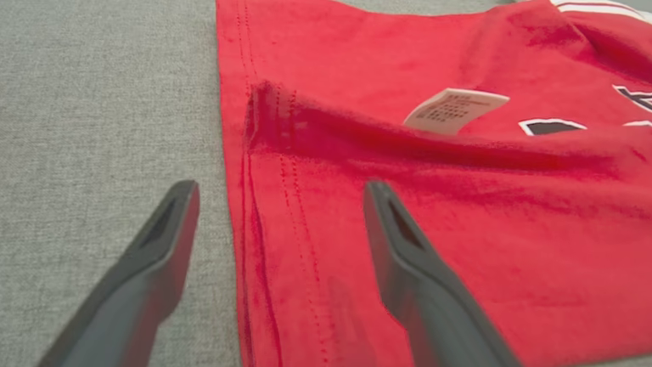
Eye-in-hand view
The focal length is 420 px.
Please report the distance between the lens and the surface at column 126, row 113. Use a full sentence. Answer: Seen from the camera, the surface at column 126, row 113 lies at a depth of 17.4 centimetres.
Work out which of the surface at column 448, row 12 and the surface at column 308, row 328 is closer to the camera. Use a full sentence. Answer: In the comparison between the surface at column 448, row 12 and the surface at column 308, row 328, the closer to the camera is the surface at column 308, row 328.
Measure the surface at column 364, row 76 to the surface at column 205, row 321, straight line. Use a full sentence. Answer: From the surface at column 364, row 76 to the surface at column 205, row 321 it is 14.6 centimetres.
How far off is the surface at column 205, row 321 from whoever took this picture? Use a full sentence. Answer: The surface at column 205, row 321 has a depth from the camera of 12.4 centimetres.
Is it the surface at column 364, row 76 or the surface at column 48, row 207 that's farther from the camera? Use a full sentence. Answer: Of the surface at column 364, row 76 and the surface at column 48, row 207, the camera is farther from the surface at column 364, row 76.
I'm wondering how far the surface at column 48, row 207 is from the surface at column 277, row 320. Use a full sentence. Answer: The estimated distance from the surface at column 48, row 207 to the surface at column 277, row 320 is 9.1 centimetres.
